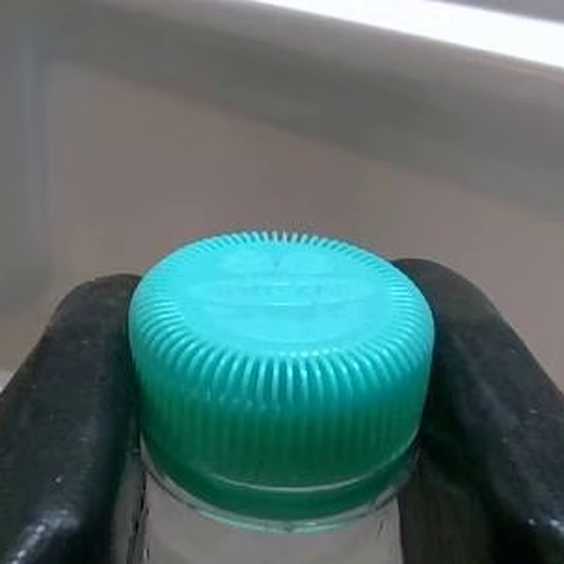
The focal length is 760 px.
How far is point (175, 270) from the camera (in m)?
0.082
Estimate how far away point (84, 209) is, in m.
0.353
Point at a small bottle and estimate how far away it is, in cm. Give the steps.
Location: (282, 345)
Endpoints: (150, 466), (411, 464)
Apparent size = sqrt((411 - 150)**2 + (466 - 464)**2) = 261 px
Actual size ~ 2.5 cm
Depth = focal length * actual size / apparent size = 760 * 2.5 / 261 = 7.3 cm
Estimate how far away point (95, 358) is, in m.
0.072
